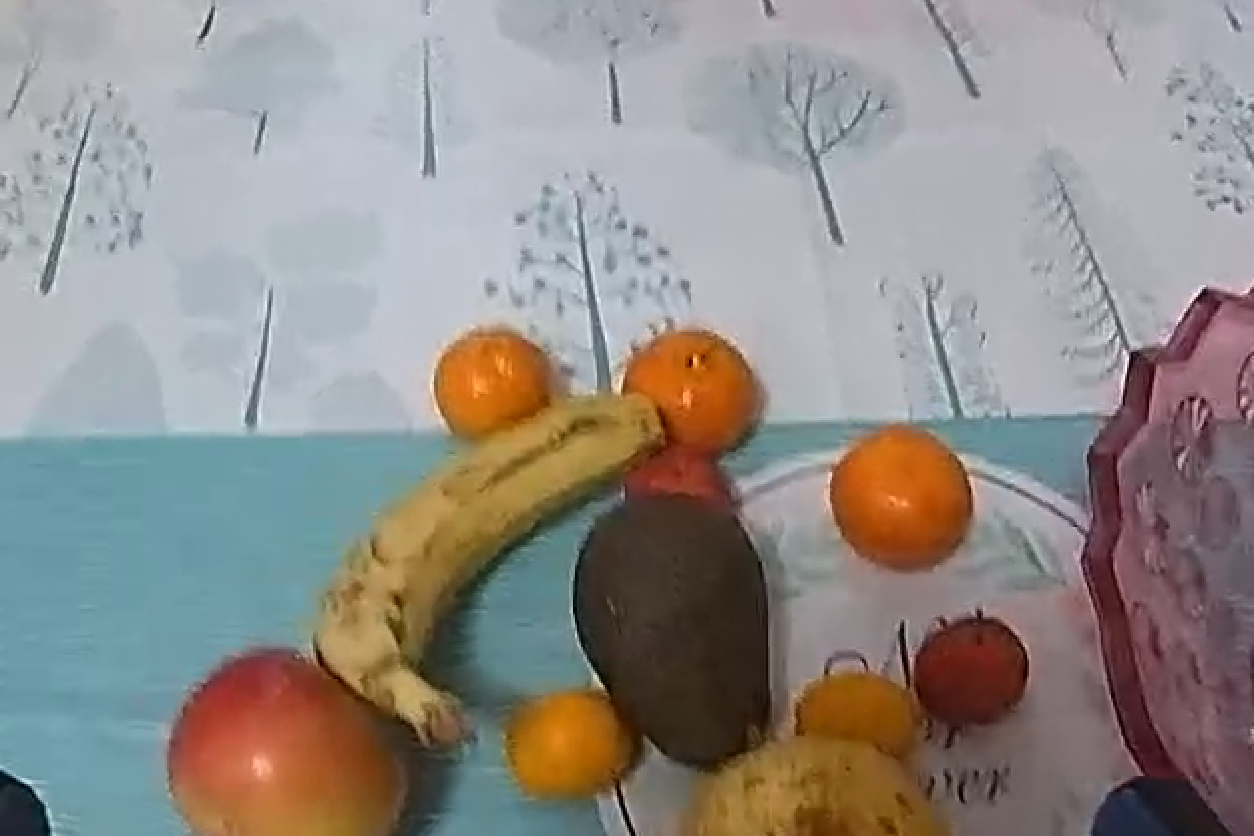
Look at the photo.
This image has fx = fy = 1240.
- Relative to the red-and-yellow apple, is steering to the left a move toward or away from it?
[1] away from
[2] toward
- [2]
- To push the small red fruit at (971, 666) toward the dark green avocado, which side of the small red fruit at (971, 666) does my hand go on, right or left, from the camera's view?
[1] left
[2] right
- [2]
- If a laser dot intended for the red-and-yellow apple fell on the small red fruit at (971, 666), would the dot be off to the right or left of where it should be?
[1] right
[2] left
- [1]
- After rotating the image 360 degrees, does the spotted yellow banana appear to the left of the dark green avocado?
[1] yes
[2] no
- [1]
